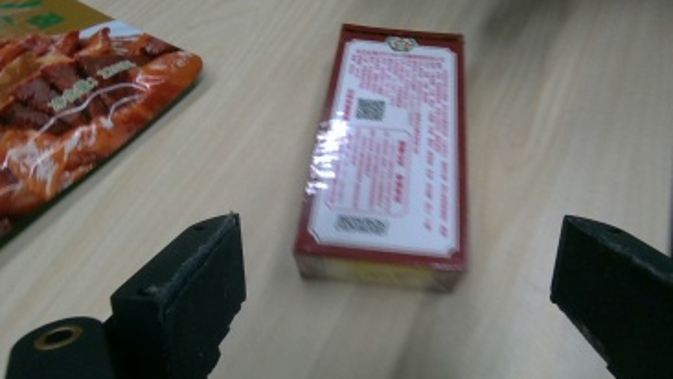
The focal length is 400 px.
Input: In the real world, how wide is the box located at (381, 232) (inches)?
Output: A gripper closing on the box located at (381, 232) needs an opening of about 2.2 inches.
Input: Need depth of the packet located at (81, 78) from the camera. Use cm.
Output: From the lens, the packet located at (81, 78) is about 18.6 centimeters away.
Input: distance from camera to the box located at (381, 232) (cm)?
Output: From the lens, the box located at (381, 232) is about 13.7 centimeters away.
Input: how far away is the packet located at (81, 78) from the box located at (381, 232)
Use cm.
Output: A string stretched from the box located at (381, 232) to the packet located at (81, 78) would measure 16.3 centimeters.
